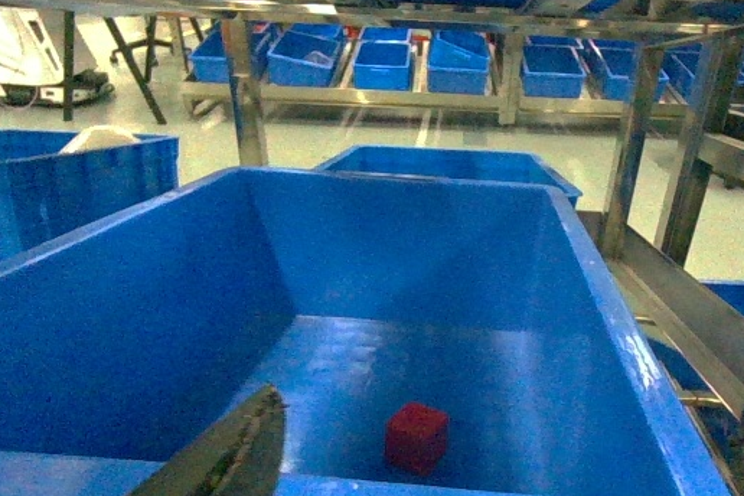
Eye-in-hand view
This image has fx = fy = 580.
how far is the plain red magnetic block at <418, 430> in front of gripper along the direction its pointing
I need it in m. 0.228
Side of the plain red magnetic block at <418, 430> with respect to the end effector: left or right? left
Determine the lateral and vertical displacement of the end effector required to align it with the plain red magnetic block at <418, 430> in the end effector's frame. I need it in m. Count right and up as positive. [-0.043, -0.234]
